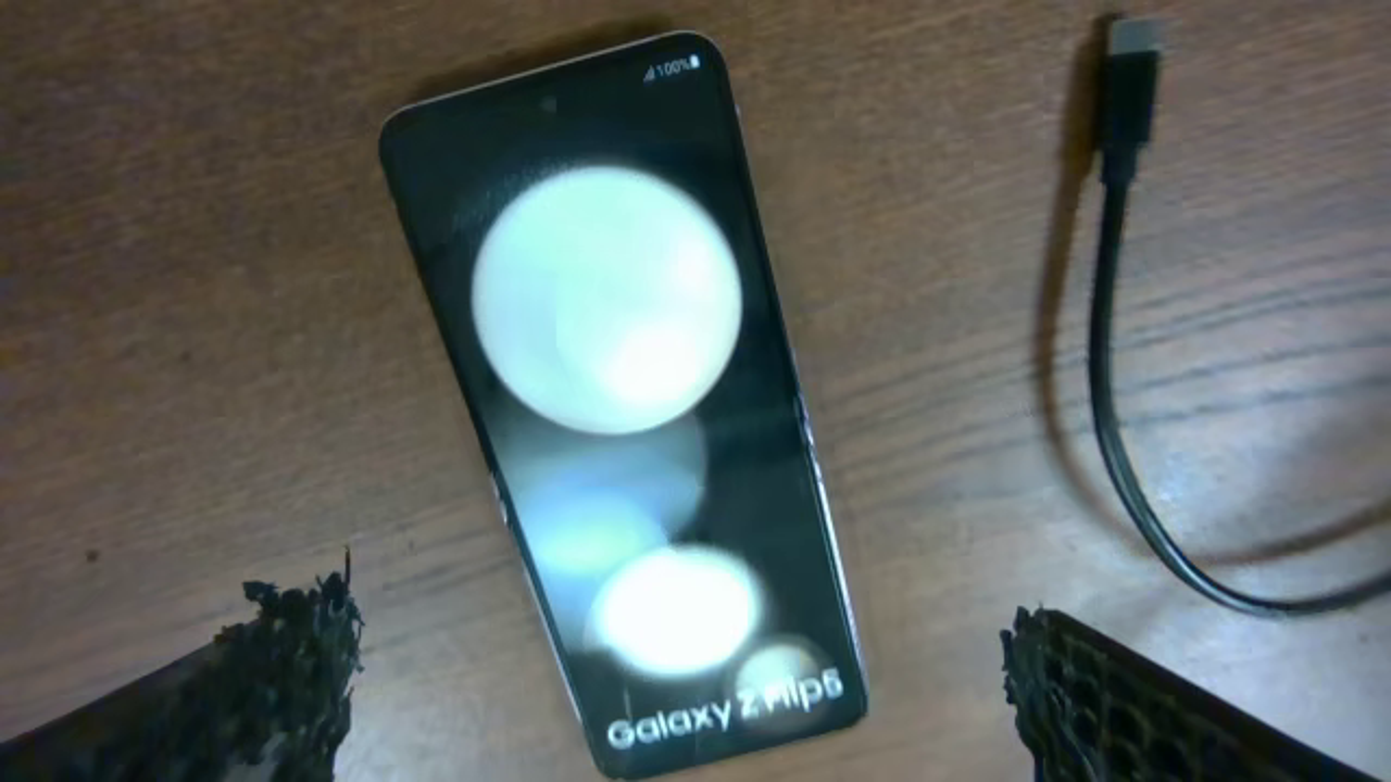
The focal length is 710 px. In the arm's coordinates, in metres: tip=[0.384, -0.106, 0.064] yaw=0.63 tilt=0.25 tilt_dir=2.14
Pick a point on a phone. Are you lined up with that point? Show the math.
Phone: at (620, 413)
Where the gripper would land: (687, 484)
Error right in the picture ≈ -0.015 m
Error up in the picture ≈ 0.017 m
Picture right, in the arm's axes = (cos(yaw), sin(yaw)) = (cos(0.63), sin(0.63)) = (0.808, 0.589)
Picture up, in the arm's axes = (-sin(yaw), cos(yaw)) = (-0.589, 0.808)
Move = error right × picture right + error up × picture up = -0.015 × (0.808, 0.589) + 0.017 × (-0.589, 0.808) = (-0.022, 0.005) m
Target = tip + move = (0.384, -0.106) + (-0.022, 0.005) = (0.362, -0.101) m
Distance to move = √((-0.022)² + 0.005²) = 0.023 m
Lined up (within 0.02 m)? 0.023 ≥ 0.02, so no
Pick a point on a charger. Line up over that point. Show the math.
Charger: at (1107, 409)
Where the gripper would land: (687, 484)
Error right in the picture ≈ 0.093 m
Error up in the picture ≈ 0.019 m
Picture right, in the arm's axes = (cos(yaw), sin(yaw)) = (cos(0.63), sin(0.63)) = (0.808, 0.589)
Picture up, in the arm's axes = (-sin(yaw), cos(yaw)) = (-0.589, 0.808)
Move = error right × picture right + error up × picture up = 0.093 × (0.808, 0.589) + 0.019 × (-0.589, 0.808) = (0.064, 0.070) m
Target = tip + move = (0.384, -0.106) + (0.064, 0.070) = (0.448, -0.036) m
Distance to move = √(0.064² + 0.070²) = 0.095 m
Lined up to begin with (within 0.02 m)? 0.095 ≥ 0.02, so no
